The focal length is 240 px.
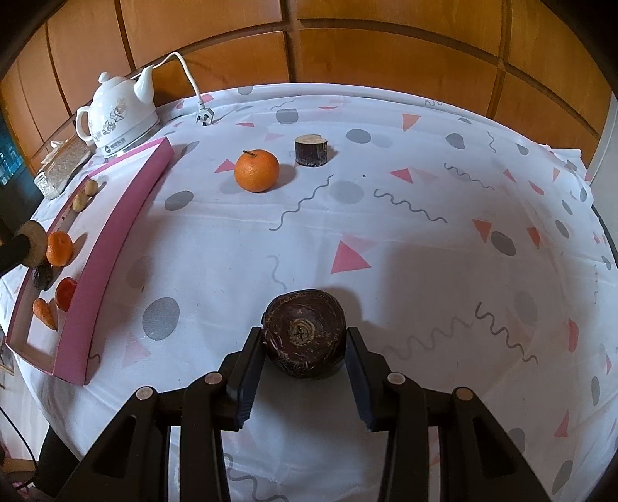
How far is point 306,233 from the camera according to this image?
172mm

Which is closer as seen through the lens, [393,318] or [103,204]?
[393,318]

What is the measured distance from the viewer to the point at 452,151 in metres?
0.237

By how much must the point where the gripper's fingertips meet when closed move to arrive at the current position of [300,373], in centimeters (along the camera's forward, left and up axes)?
(-2.6, 0.3, -1.2)

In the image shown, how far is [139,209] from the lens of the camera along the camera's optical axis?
198 millimetres

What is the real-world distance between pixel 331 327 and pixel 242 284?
0.069 meters

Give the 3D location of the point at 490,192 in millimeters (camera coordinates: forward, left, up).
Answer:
(198, -212, 87)

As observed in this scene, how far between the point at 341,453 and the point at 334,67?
49.6 centimetres

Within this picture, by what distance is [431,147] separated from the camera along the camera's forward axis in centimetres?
24.2

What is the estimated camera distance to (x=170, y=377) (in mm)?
113

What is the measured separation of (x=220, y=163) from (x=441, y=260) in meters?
0.237

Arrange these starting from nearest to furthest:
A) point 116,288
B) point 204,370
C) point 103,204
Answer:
point 204,370 → point 116,288 → point 103,204

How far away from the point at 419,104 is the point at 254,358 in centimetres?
45.5

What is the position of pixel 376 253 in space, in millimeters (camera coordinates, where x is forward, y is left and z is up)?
(159, -50, 11)

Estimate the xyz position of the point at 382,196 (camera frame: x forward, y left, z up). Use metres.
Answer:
(0.194, -0.069, 0.064)

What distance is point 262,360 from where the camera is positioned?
0.106 meters

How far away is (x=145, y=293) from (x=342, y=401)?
0.150m

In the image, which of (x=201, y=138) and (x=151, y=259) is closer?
(x=151, y=259)

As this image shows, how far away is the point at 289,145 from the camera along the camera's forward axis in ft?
0.816

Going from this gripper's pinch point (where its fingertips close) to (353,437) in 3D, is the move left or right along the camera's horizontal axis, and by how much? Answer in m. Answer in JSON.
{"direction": "right", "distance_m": 0.023}

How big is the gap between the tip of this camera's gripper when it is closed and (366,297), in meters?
0.043

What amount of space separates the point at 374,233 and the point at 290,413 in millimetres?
133

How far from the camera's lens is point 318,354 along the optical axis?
0.332 feet

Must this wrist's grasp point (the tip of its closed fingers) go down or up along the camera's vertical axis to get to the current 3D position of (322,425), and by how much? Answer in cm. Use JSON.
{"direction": "down", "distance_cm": 4.1}

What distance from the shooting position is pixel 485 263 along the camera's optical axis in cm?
14.9

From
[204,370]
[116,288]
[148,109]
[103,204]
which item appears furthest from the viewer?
[148,109]

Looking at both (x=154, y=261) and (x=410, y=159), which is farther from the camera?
(x=410, y=159)
